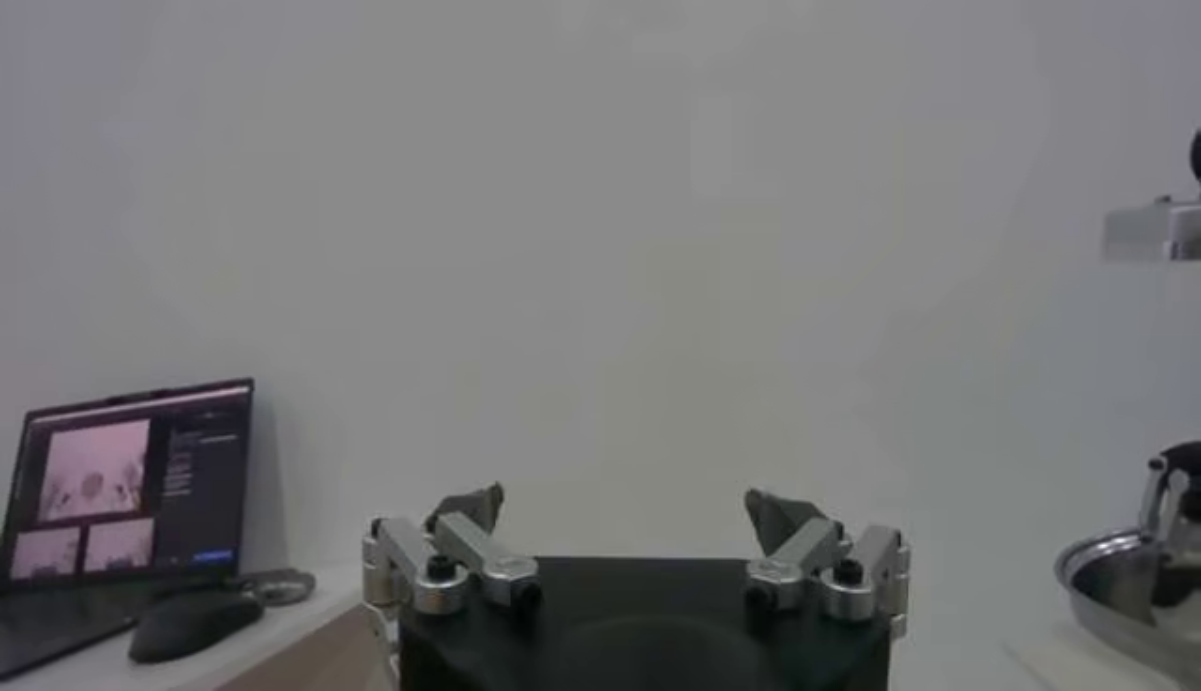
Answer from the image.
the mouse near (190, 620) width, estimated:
5 centimetres
